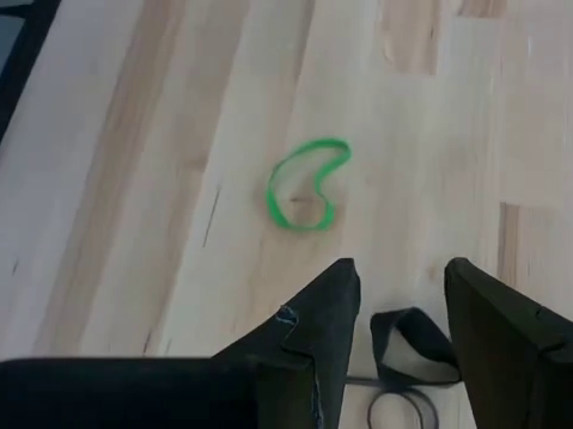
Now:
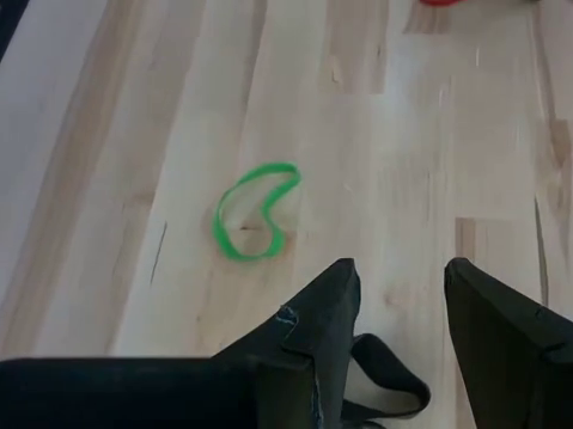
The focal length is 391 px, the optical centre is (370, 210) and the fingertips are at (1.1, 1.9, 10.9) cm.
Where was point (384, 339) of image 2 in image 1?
[428, 313]
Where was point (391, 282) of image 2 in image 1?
[435, 259]
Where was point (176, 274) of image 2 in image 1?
[229, 237]
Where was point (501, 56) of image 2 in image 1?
[554, 46]
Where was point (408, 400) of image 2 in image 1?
[447, 371]
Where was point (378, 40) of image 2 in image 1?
[431, 20]
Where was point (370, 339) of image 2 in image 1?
[414, 313]
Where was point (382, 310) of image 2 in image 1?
[426, 283]
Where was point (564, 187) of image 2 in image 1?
out of view
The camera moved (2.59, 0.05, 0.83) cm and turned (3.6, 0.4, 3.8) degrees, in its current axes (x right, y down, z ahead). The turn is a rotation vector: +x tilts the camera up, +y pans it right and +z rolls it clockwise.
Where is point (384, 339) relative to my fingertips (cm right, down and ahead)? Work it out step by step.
Match in image 1: (428, 313)
Lens distortion: small
Without the rotation = (428, 313) rotated by (-3.6, -0.4, -3.8) degrees = (434, 336)
Shift in x = 434 - 384 = 50 px
Pixels from centre = 434 - 370 = 64 px
Depth = (focal length × move right - pixels from centre × move ahead) / shift = (391 × 2.59 - 64 × 0.83) / 50 = (1012.69 - 53.12) / 50 = 959.57 / 50 = 19.2 cm
Right of the camera = (x - centre x) × depth / focal length = (384 - 370) × 19.2 / 391 = 0.7 cm
Down from the camera = (y - centre y) × depth / focal length = (339 - 210) × 19.2 / 391 = 6.3 cm
From the fingertips = (right, down, depth) - fingertips = (0.7, 6.3, 19.2) - (1.1, 1.9, 10.9) = (-0.4, 4.4, 8.3) cm
Would closing now pinch that exact spot? no
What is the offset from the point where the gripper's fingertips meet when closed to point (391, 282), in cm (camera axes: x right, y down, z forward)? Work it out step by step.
Match in image 1: (435, 259)
Lens distortion: small
Without the rotation = (435, 259) rotated by (-3.6, -0.4, -3.8) degrees = (437, 280)
Shift in x = 437 - 391 = 46 px
Pixels from centre = 437 - 370 = 67 px
Depth = (focal length × move right - pixels from centre × move ahead) / shift = (391 × 2.59 - 67 × 0.83) / 46 = (1012.69 - 55.61) / 46 = 957.08 / 46 = 20.8 cm
Right of the camera = (x - centre x) × depth / focal length = (391 - 370) × 20.8 / 391 = 1.1 cm
Down from the camera = (y - centre y) × depth / focal length = (282 - 210) × 20.8 / 391 = 3.8 cm
From the fingertips = (right, down, depth) - fingertips = (1.1, 3.8, 20.8) - (1.1, 1.9, 10.9) = (0.0, 1.9, 9.9) cm
Would closing now pinch that exact spot? no
